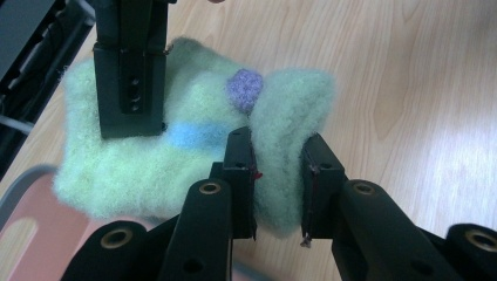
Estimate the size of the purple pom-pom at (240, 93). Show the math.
Actual size ≈ 1.5 cm
Edge pixels: (234, 105), (251, 72)
Apparent size = √((251 - 234)² + (105 - 72)²) = 37 px
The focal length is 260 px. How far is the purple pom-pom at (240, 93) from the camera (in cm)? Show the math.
Distance = focal length × actual size / apparent size = 260 × 1.5 / 37 = 10.5 cm
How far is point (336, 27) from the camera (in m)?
0.273
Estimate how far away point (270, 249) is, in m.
0.216
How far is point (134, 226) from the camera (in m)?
0.059
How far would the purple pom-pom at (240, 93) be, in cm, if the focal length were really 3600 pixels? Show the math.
Distance = focal length × actual size / apparent size = 3600 × 1.5 / 37 = 145.9 cm
